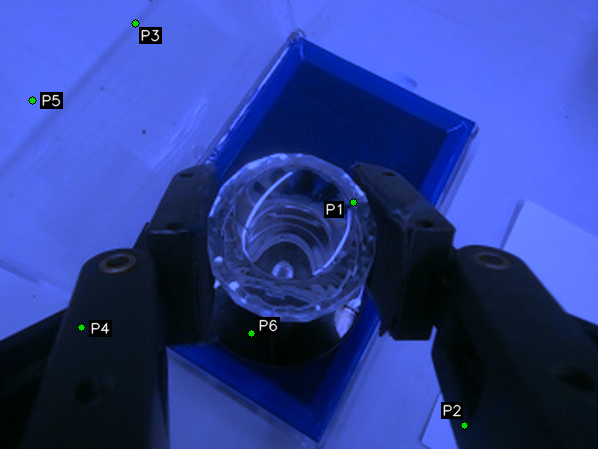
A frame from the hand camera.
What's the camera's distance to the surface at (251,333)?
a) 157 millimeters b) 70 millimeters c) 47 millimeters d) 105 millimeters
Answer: d
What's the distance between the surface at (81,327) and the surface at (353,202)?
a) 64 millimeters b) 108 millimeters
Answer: a
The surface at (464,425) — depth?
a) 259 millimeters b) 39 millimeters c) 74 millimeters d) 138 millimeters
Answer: c
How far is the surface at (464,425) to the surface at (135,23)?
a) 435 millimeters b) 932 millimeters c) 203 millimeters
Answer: c
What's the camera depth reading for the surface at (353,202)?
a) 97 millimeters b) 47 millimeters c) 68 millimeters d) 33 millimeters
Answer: a
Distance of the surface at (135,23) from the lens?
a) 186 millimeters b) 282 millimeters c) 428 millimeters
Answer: a
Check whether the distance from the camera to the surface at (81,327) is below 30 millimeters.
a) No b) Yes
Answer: a
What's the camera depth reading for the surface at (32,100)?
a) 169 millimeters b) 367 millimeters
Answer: a
